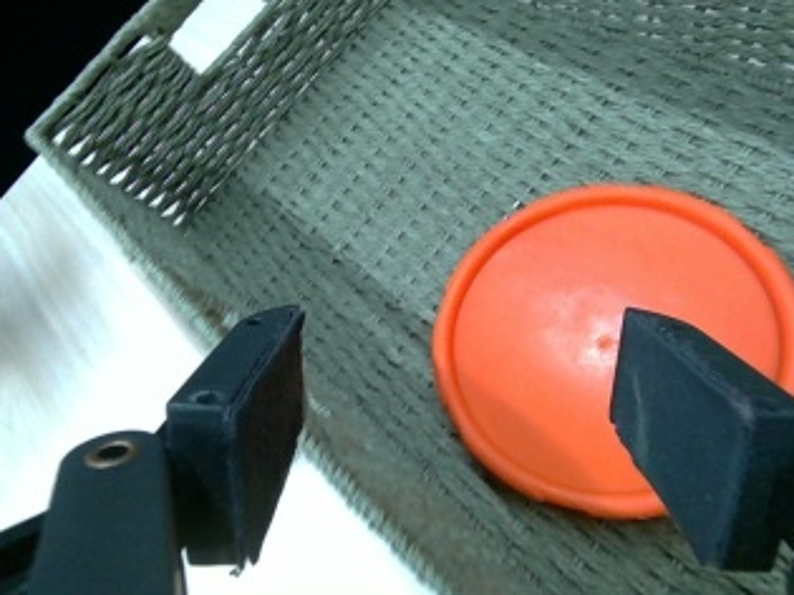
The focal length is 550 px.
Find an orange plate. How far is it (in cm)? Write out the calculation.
Pixel: (608, 248)
Edge pixels: (477, 457), (745, 228)
Size in the image = √((745 - 477)² + (457 - 228)²) = 353 px
Physical size ≈ 14.6 cm
Depth = focal length · physical size / size in the image = 550 · 14.6 / 353 = 22.7 cm
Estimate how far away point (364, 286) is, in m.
0.31
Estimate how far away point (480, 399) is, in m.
0.24
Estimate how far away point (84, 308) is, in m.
0.40
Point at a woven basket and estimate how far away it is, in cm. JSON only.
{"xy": [301, 175], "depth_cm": 36.0}
